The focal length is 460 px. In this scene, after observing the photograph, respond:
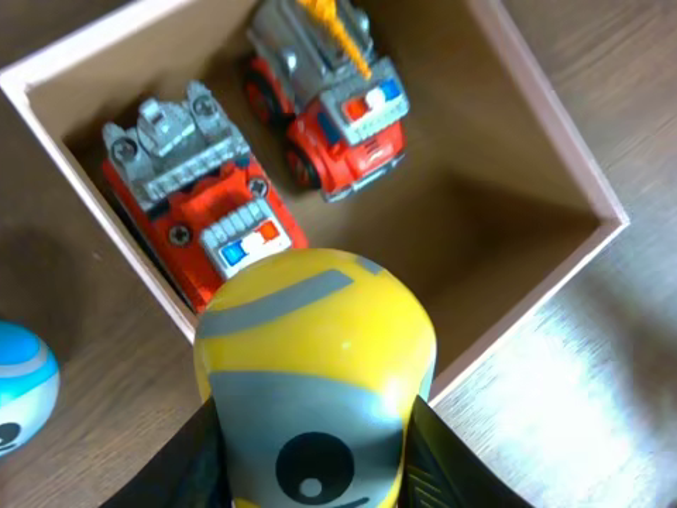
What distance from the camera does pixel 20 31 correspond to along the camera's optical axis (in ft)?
0.781

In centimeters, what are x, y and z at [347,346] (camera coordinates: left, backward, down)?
(-0.1, -7.7, 1.5)

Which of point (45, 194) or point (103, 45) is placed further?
point (45, 194)

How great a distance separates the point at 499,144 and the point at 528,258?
62 millimetres

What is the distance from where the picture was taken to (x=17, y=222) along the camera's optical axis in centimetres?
23.3

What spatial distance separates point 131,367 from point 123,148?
121mm

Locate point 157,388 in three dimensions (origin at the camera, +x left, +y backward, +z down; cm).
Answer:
(10.0, -24.8, 7.5)

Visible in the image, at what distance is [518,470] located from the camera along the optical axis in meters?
0.313

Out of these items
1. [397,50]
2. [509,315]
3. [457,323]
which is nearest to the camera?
[509,315]

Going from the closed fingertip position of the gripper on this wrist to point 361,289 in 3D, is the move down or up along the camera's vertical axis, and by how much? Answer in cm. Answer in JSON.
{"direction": "up", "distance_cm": 2.7}

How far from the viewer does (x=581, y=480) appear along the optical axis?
0.328m

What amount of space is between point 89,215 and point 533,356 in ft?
0.973

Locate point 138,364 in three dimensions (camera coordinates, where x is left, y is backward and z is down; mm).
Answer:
(110, -246, 61)

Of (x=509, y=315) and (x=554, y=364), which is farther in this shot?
(x=554, y=364)

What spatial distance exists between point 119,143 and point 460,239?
0.209 metres

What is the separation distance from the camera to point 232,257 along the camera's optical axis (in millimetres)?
184

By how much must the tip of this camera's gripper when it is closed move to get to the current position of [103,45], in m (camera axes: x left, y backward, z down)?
(0.080, -0.066, -0.109)

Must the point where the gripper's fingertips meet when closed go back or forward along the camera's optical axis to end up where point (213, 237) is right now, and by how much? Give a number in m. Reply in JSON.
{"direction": "forward", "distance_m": 0.087}

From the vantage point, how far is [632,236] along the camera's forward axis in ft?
1.161

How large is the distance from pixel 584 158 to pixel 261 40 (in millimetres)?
164

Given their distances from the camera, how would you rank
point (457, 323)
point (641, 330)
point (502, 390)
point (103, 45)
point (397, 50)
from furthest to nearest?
point (641, 330), point (502, 390), point (397, 50), point (457, 323), point (103, 45)

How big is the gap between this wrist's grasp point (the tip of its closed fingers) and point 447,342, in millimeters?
134

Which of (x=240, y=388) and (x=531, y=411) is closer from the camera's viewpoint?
(x=240, y=388)

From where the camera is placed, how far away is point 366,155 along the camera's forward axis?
234 millimetres

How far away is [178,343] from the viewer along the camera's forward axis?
0.831ft

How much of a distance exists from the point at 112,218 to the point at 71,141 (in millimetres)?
76

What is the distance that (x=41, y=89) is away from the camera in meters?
0.158
